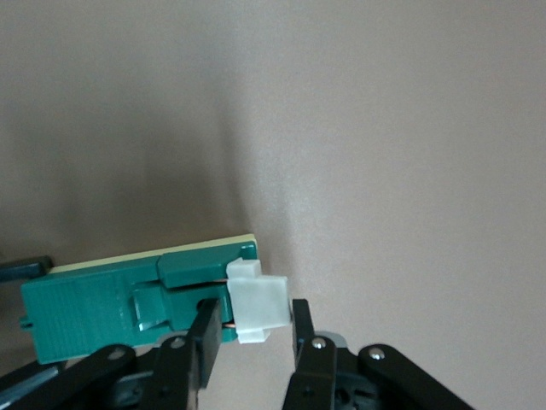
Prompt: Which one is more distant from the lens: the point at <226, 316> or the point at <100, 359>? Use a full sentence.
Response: Of the two, the point at <226, 316> and the point at <100, 359>, the farther is the point at <226, 316>.

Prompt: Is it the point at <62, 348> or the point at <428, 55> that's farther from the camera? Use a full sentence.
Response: Given the point at <62, 348> and the point at <428, 55>, the farther one from the lens is the point at <428, 55>.

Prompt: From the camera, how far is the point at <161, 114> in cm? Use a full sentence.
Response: Looking through the camera, the point at <161, 114> is about 19.4 cm away.

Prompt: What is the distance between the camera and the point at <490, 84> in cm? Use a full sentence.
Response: The distance from the camera to the point at <490, 84> is 22.1 cm.

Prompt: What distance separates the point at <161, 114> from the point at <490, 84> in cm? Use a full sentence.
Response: Taking depth into account, the point at <161, 114> and the point at <490, 84> are 21.6 cm apart.

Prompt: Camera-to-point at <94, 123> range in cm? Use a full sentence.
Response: Along the camera's viewing axis, the point at <94, 123> is 18.9 cm out.

